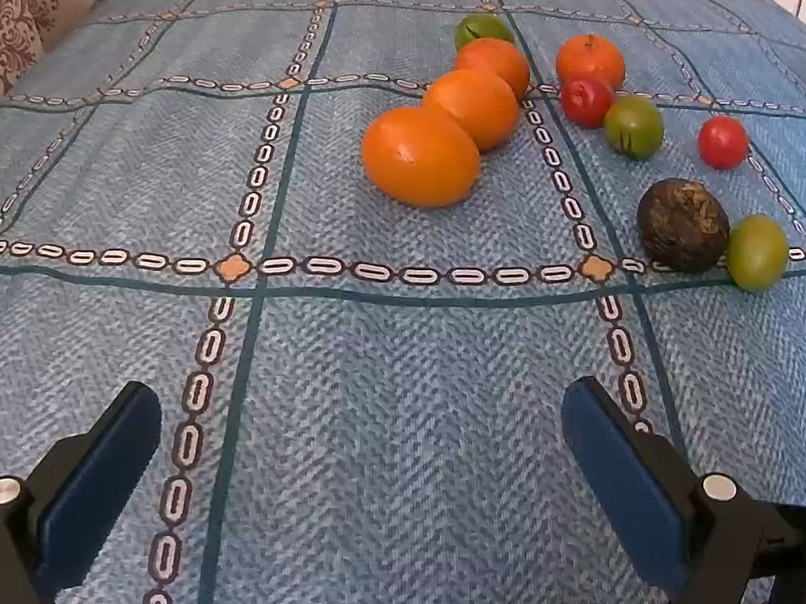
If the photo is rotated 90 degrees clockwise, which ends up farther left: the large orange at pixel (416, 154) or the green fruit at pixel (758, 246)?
The green fruit.
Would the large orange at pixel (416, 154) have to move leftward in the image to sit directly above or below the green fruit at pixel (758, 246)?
No.
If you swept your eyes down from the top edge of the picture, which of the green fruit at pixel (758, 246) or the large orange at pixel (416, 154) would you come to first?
The large orange.
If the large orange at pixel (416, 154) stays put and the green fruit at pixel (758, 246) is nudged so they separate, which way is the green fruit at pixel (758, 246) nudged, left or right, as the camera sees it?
Right.
